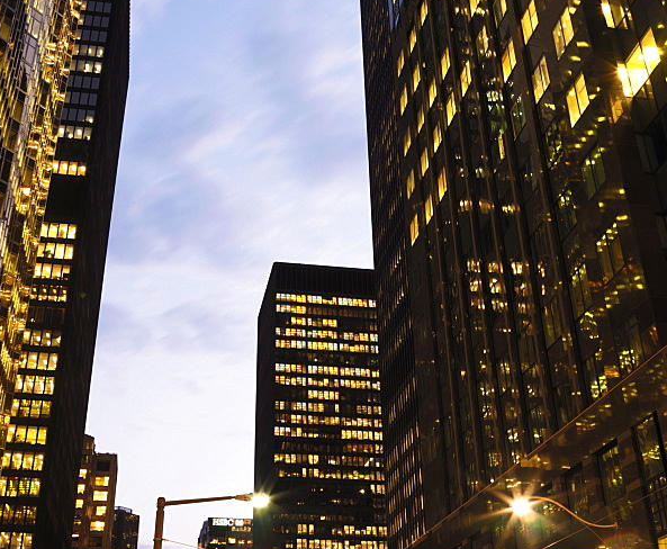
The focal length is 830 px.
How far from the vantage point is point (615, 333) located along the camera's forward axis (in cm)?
4922

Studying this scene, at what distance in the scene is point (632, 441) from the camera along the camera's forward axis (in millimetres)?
46147

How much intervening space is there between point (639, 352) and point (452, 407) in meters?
29.9

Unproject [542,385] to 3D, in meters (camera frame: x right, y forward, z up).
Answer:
(13.82, 57.46, -7.31)

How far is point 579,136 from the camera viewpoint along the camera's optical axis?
5459 centimetres

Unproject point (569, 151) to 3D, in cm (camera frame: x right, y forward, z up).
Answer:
(1538, 5583, 813)

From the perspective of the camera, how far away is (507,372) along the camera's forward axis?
64.5m

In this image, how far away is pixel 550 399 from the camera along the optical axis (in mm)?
56752

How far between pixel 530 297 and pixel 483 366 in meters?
10.9

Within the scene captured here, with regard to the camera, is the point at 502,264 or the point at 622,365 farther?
the point at 502,264

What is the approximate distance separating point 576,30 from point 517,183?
40.7 ft

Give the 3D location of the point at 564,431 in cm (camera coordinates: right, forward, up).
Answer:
(1401, 5314, -955)

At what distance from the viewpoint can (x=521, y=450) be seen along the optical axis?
61.0m

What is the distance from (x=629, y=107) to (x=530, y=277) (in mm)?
14650

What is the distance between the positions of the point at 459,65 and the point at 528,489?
3927 centimetres

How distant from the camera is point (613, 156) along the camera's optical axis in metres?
50.4

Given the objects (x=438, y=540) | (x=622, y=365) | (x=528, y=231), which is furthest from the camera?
(x=438, y=540)

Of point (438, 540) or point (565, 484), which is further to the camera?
point (438, 540)

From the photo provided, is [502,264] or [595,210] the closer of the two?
[595,210]

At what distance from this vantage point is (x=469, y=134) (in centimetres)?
7512

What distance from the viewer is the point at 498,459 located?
65151 mm

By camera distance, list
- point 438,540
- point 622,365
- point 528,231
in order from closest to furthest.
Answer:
1. point 622,365
2. point 528,231
3. point 438,540

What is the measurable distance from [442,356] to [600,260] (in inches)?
1179
